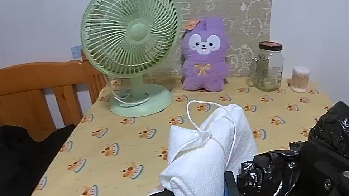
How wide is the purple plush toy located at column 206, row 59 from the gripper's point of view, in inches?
It's about 5.2 inches across.
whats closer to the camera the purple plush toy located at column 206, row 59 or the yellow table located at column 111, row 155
The yellow table is in front.
